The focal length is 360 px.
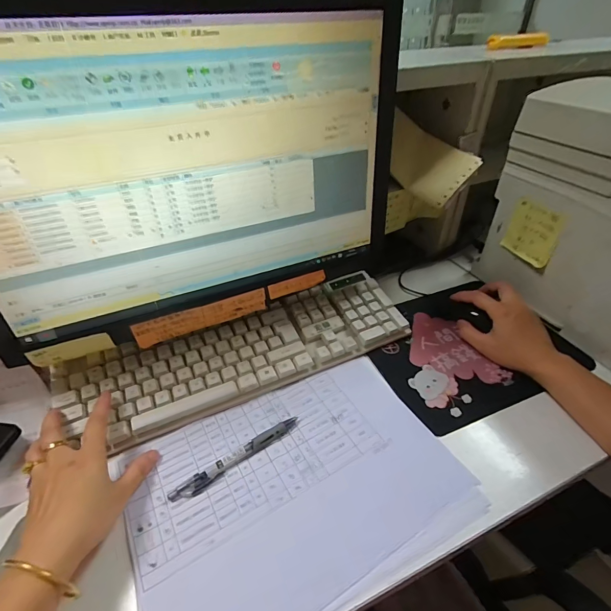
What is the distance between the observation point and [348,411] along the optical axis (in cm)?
40.9

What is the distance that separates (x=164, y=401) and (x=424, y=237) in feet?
1.683

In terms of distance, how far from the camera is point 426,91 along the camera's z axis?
55.2cm

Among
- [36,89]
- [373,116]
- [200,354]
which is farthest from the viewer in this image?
[200,354]

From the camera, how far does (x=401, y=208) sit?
0.552 m

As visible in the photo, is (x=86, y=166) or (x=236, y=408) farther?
(x=236, y=408)

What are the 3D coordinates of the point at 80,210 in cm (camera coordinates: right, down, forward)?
(-20.0, -8.4, 32.1)

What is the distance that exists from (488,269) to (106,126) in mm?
534

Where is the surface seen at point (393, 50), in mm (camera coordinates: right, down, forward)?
(87, -254, 361)

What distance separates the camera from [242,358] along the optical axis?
438 mm

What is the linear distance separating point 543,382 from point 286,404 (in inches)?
11.53

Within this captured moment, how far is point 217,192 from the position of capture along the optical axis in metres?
0.366

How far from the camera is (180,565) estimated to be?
0.298 metres

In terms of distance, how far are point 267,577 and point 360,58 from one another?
18.60 inches

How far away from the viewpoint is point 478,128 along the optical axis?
20.36 inches

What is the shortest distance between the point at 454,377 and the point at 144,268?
375 millimetres

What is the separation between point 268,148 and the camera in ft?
1.194

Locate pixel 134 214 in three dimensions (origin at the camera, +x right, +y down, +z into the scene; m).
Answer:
(-0.162, -0.086, 0.341)

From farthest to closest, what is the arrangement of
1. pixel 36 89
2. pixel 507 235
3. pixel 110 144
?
pixel 507 235, pixel 110 144, pixel 36 89

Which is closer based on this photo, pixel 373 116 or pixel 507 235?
pixel 373 116

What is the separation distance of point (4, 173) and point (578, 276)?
23.18 inches

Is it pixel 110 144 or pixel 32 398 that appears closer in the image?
pixel 110 144

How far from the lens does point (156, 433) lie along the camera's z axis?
0.386m
